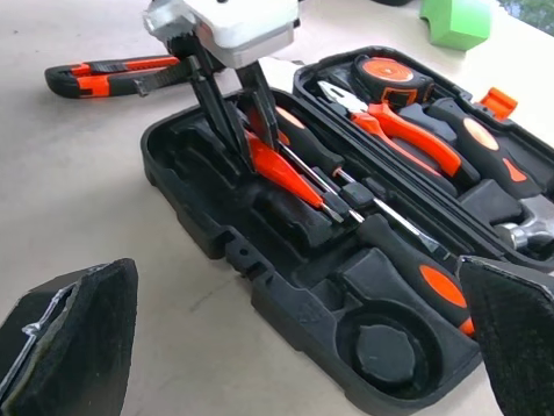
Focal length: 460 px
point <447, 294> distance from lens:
25.2 cm
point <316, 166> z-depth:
29.8 cm
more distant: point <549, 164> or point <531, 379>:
point <549, 164>
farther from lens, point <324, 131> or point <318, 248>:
point <324, 131>
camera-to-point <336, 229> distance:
27.1 cm
